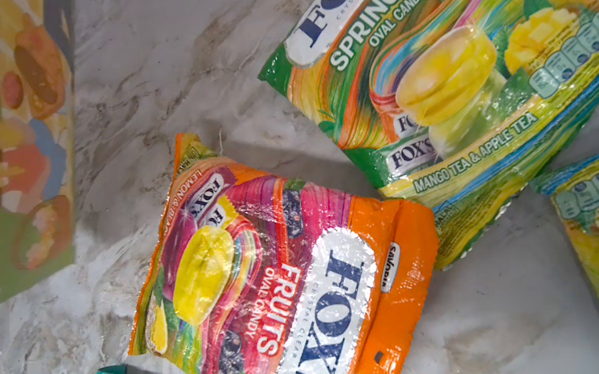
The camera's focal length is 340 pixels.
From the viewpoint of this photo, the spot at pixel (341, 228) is 16.4 cm away.
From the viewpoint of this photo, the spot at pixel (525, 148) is 14.9 cm away.
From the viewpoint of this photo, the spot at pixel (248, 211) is 18.7 cm away.
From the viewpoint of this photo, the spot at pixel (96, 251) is 28.9 cm away.
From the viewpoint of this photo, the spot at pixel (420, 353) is 16.3 cm away.
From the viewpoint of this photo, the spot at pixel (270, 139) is 23.3 cm away.
